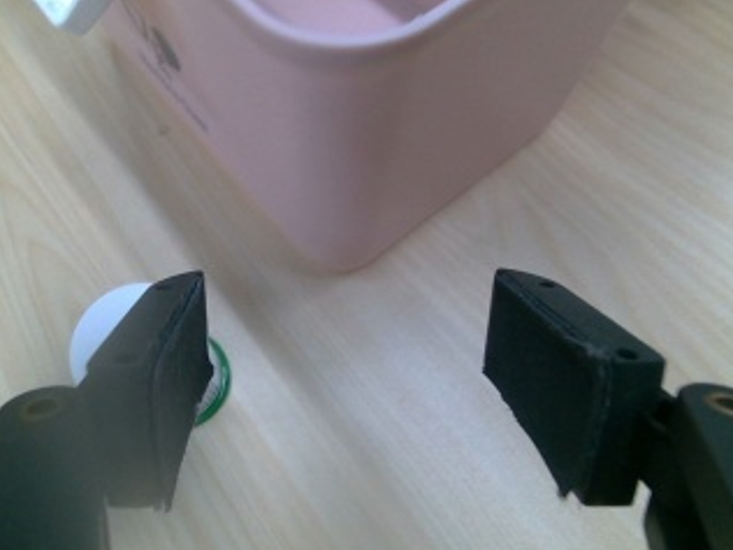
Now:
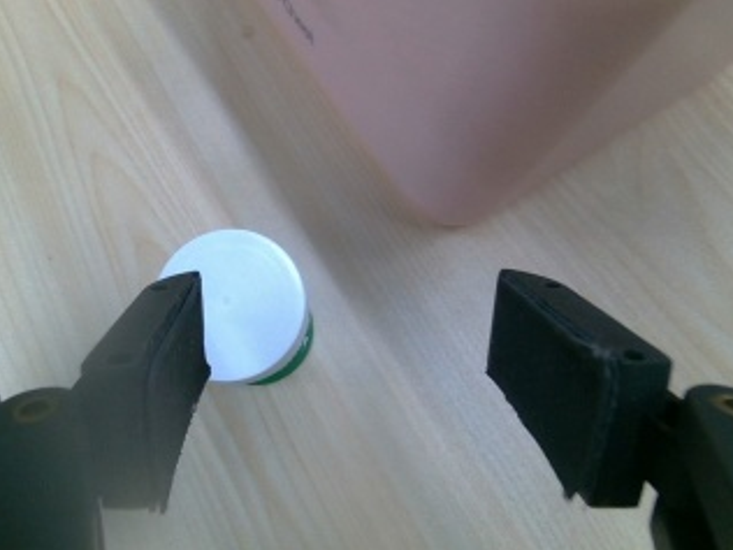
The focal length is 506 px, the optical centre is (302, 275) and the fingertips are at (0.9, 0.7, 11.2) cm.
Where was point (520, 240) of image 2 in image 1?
[406, 277]
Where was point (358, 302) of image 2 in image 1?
[269, 346]
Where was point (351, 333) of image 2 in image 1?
[265, 372]
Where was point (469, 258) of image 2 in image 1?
[364, 298]
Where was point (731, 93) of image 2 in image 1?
[559, 143]
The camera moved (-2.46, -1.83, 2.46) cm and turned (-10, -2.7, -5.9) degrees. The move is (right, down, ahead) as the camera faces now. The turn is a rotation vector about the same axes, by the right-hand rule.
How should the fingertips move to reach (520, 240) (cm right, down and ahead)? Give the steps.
Match in image 1: (406, 277)
Lens distortion: small
Corrected for the turn = (406, 277) rotated by (10, 2.7, 5.9) degrees = (436, 200)
Parallax in x = 436 - 520 = -84 px
Pixels from centre = 436 - 302 = 134 px
Depth = (focal length * move right - pixels from centre * move ahead) / parallax = (506 * (-2.46) - 134 * 2.46) / (-84) = (-1244.76 - 329.64) / (-84) = -1574.4 / (-84) = 18.7 cm
Right of the camera = (x - centre x) * depth / focal length = (520 - 302) * 18.7 / 506 = 8.1 cm
Down from the camera = (y - centre y) * depth / focal length = (240 - 275) * 18.7 / 506 = -1.3 cm
From the fingertips = (right, down, depth) - fingertips = (8.1, -1.3, 18.7) - (0.9, 0.7, 11.2) = (7.2, -2.0, 7.5) cm
Is that point where the fingertips would close? no
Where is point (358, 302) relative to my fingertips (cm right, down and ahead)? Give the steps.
Match in image 1: (269, 346)
Lens distortion: small
Corrected for the turn = (269, 346) rotated by (10, 2.7, 5.9) degrees = (291, 255)
Parallax in x = 291 - 358 = -67 px
Pixels from centre = 291 - 302 = -11 px
Depth = (focal length * move right - pixels from centre * move ahead) / parallax = (506 * (-2.46) - (-11) * 2.46) / (-67) = (-1244.76 - (-27.06)) / (-67) = -1217.7 / (-67) = 18.2 cm
Right of the camera = (x - centre x) * depth / focal length = (358 - 302) * 18.2 / 506 = 2.0 cm
Down from the camera = (y - centre y) * depth / focal length = (302 - 275) * 18.2 / 506 = 1.0 cm
From the fingertips = (right, down, depth) - fingertips = (2.0, 1.0, 18.2) - (0.9, 0.7, 11.2) = (1.1, 0.3, 7.0) cm
Is that point where the fingertips would close? no
